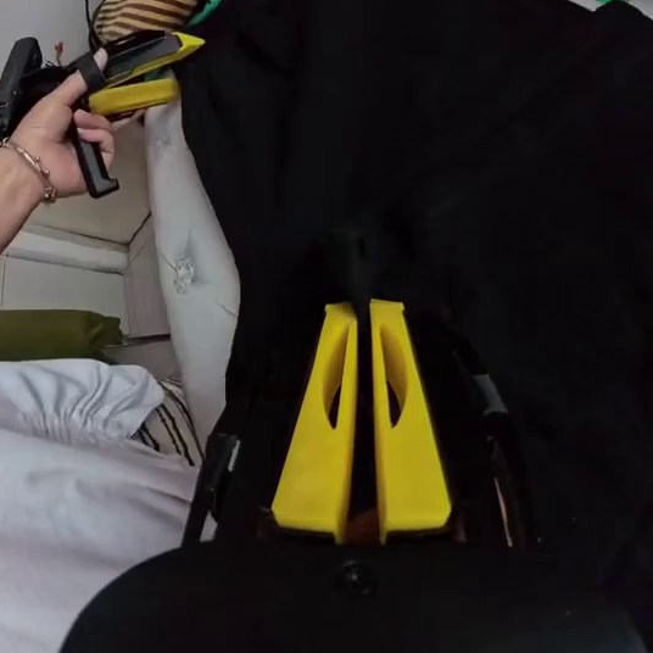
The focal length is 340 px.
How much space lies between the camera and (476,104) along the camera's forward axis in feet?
0.517

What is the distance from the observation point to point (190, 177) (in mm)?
310

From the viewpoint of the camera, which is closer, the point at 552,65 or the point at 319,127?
the point at 552,65

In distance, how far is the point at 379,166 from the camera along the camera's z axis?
0.191 metres

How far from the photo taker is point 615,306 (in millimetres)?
126

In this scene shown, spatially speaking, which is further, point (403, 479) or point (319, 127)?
point (319, 127)

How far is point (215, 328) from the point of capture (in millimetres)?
268

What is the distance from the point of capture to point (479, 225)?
0.533 ft

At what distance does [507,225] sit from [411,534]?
0.154m

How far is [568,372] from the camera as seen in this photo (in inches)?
5.46

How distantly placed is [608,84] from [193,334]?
0.340 metres

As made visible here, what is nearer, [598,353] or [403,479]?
[403,479]

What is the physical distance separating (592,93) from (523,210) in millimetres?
81

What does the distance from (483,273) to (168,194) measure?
0.316 m

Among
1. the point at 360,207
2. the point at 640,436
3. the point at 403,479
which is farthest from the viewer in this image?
the point at 360,207

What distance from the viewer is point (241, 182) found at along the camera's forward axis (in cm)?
24.2

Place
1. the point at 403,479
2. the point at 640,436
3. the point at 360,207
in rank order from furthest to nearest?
the point at 360,207 > the point at 640,436 > the point at 403,479

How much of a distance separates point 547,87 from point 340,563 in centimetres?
22.4

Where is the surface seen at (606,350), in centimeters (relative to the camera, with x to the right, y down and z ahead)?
(13.3, 1.2, 13.0)

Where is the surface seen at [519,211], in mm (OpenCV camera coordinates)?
(99, -59, 152)

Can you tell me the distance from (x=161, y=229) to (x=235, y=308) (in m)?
0.148

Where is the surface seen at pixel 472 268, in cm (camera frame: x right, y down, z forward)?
(7.4, -2.9, 16.3)

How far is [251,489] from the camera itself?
6.5 cm
